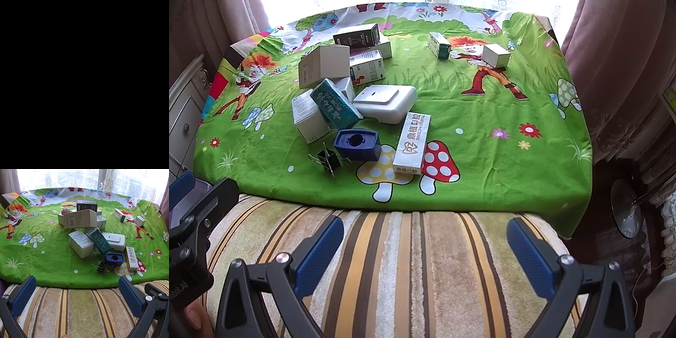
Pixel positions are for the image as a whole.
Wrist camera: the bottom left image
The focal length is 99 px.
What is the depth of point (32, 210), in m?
0.474
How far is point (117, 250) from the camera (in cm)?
29.2
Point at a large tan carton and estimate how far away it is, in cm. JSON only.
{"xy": [80, 219], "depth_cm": 28.1}
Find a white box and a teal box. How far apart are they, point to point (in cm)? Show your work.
White box: at (81, 244), depth ~ 24.9 cm
Teal box: at (99, 240), depth ~ 25.2 cm
Offset across the image ~ 4.9 cm
Depth offset = 25.2 - 24.9 = 0.3 cm
Straight-line distance = sqrt(offset across the image**2 + depth offset**2) = sqrt(4.9**2 + 0.3**2) = 4.9 cm
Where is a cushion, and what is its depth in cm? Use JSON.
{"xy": [78, 309], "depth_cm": 13.6}
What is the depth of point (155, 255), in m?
0.281
